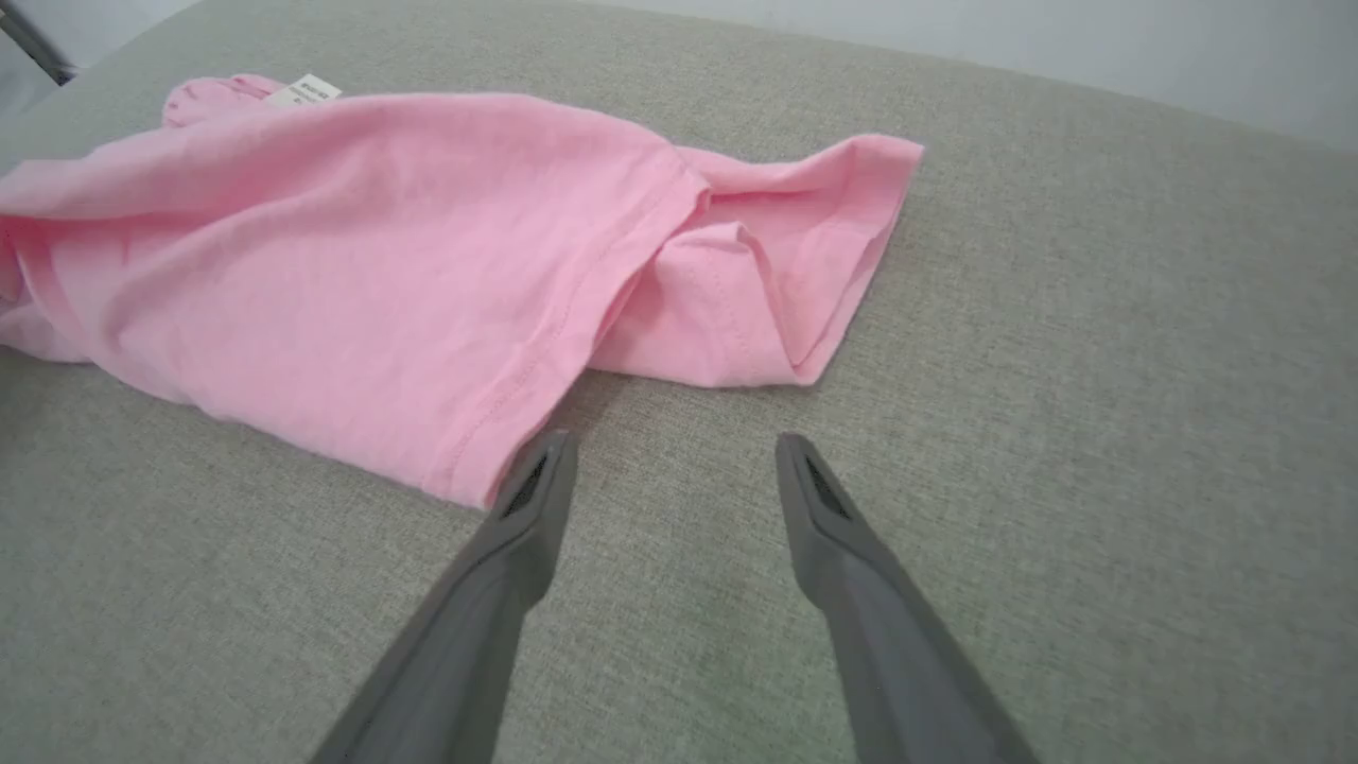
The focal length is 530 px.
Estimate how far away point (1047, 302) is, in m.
0.170
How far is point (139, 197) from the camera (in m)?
0.164
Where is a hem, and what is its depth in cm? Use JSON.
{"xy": [499, 424], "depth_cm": 13.9}
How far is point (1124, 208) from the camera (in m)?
0.195
